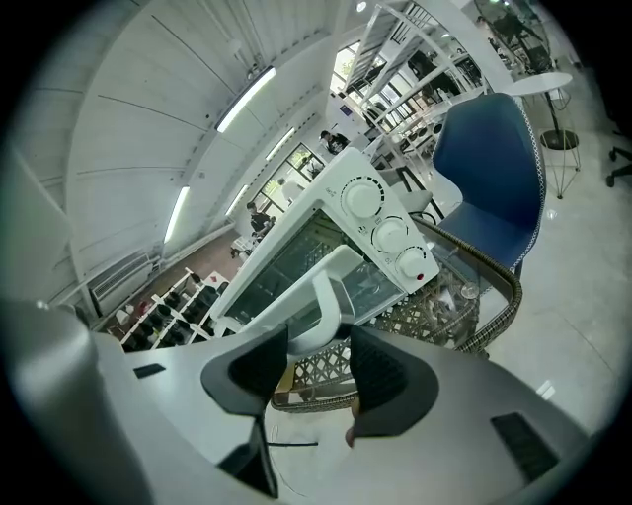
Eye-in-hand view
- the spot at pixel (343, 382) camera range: 25 cm
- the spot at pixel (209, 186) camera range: 302 cm
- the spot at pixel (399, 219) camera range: 17 cm
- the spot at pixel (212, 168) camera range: 261 cm
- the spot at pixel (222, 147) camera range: 237 cm
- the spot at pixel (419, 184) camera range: 82 cm
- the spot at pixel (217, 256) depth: 416 cm
